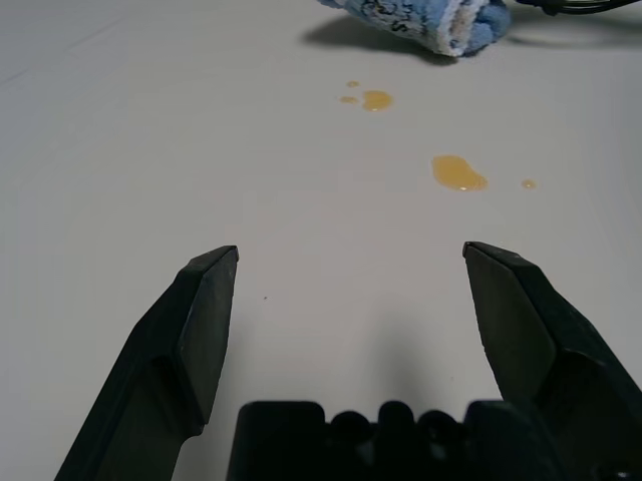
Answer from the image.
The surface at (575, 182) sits 25 cm from the camera.
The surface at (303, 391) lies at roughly 17 cm from the camera.
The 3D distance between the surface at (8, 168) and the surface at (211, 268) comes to 27 cm.
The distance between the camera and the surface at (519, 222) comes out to 23 cm.
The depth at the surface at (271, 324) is 20 cm.
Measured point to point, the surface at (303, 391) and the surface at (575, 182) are 22 cm apart.
